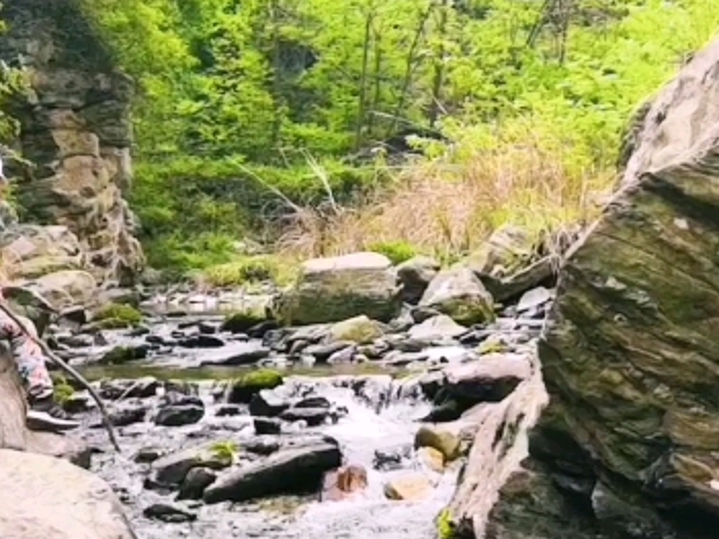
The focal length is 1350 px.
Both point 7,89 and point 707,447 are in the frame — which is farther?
point 7,89

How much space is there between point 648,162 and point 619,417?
1.57 metres

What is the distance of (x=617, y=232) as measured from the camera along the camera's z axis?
6.41 meters

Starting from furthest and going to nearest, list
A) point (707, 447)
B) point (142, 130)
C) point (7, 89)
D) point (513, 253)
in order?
1. point (142, 130)
2. point (7, 89)
3. point (513, 253)
4. point (707, 447)

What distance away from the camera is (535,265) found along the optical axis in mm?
20633

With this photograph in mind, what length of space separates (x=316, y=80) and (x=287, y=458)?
27093 millimetres

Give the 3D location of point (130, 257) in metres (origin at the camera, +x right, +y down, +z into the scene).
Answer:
(-5.49, -0.29, 32.09)

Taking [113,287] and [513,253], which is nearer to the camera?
[513,253]

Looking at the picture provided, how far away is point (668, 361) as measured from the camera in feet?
20.4

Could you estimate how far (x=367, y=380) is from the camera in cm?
1498

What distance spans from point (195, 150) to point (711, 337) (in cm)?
3136

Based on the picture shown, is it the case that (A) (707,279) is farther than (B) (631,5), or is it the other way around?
(B) (631,5)

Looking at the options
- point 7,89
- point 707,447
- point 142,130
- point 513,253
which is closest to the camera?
point 707,447

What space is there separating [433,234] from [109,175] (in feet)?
33.4

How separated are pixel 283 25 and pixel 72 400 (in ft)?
77.3

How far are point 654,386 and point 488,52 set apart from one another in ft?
98.4

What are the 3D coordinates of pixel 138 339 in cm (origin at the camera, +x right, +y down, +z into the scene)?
(-342, 108, 2067)

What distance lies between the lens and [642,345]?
6.30 m

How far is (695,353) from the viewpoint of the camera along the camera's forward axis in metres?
6.15

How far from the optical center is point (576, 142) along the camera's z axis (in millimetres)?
24771

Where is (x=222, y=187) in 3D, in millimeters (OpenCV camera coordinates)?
(-3773, -2224, 36984)

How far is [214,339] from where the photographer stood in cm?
2013

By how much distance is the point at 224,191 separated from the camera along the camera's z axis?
121 ft
